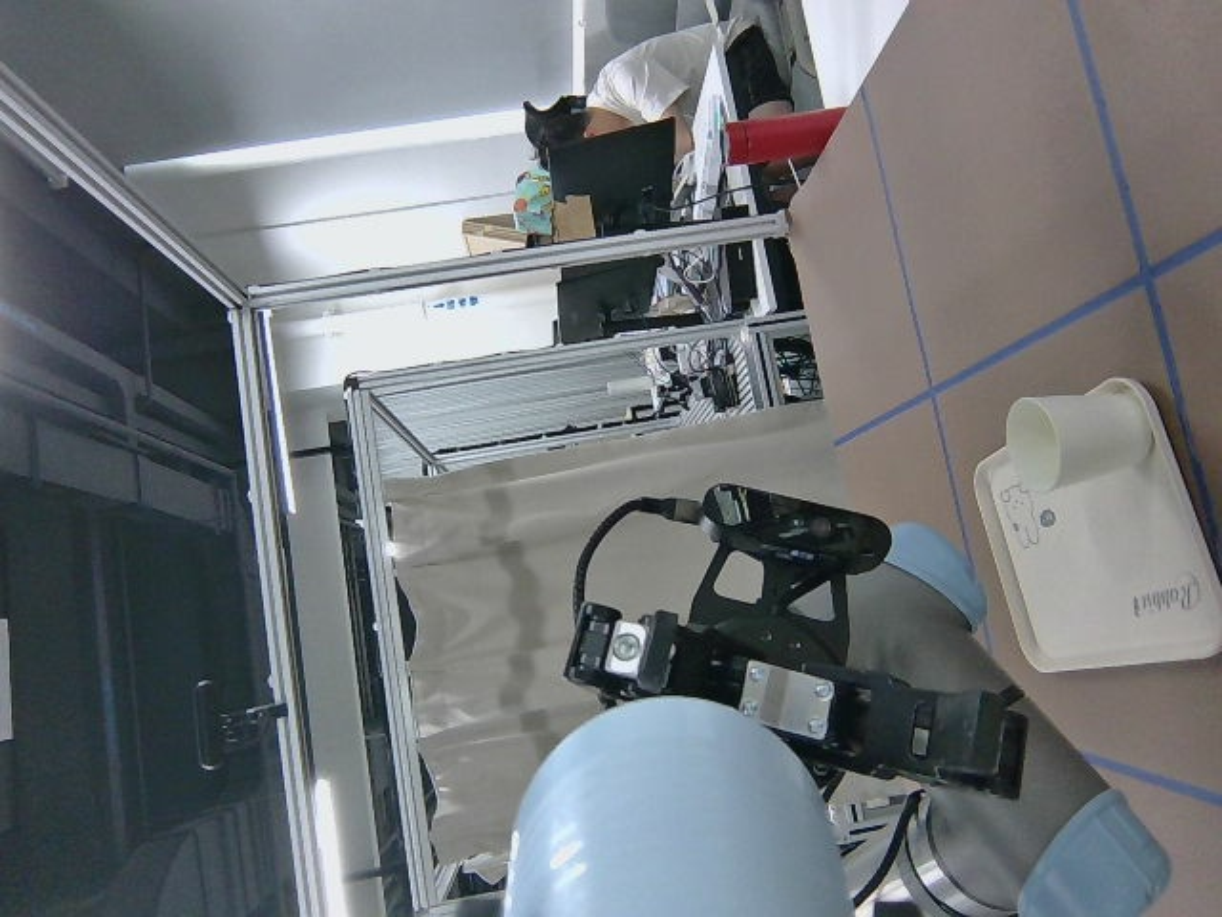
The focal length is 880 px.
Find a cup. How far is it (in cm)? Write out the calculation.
Location: (1062, 438)
Edges: (1076, 396), (1082, 480)
Size in the image = sqrt((1082 - 1076)**2 + (480 - 396)**2) = 84 px
Actual size ~ 6.5 cm
Depth = focal length * actual size / size in the image = 880 * 6.5 / 84 = 68.1 cm
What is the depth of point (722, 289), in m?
2.28
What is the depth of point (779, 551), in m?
0.39
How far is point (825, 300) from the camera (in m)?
1.38
